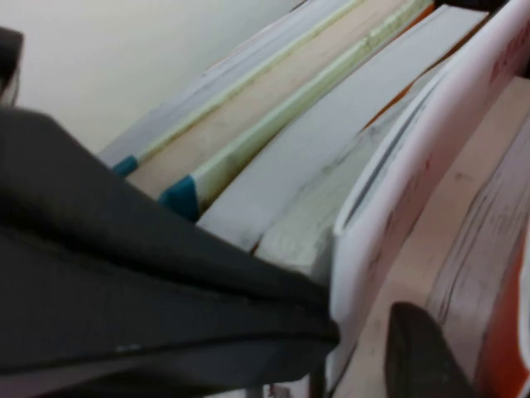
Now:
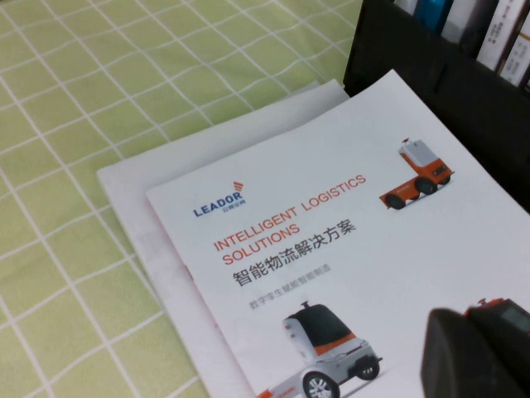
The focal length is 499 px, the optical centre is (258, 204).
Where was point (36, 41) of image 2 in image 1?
out of view
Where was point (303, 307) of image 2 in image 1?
out of view
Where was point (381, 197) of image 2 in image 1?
out of view
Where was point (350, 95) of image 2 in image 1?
out of view
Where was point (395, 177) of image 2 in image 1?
out of view
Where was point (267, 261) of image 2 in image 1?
out of view
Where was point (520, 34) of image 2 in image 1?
out of view
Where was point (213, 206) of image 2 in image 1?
out of view
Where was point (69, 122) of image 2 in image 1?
out of view
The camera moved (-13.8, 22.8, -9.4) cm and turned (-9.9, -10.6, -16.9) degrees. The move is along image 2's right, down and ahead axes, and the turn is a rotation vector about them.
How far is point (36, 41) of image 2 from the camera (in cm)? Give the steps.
Same point in image 1: out of view, so can't triangulate
Estimated depth ≈ 45.6 cm
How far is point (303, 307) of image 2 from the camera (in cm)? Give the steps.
Same point in image 1: out of view, so can't triangulate
Estimated depth ≈ 30.4 cm
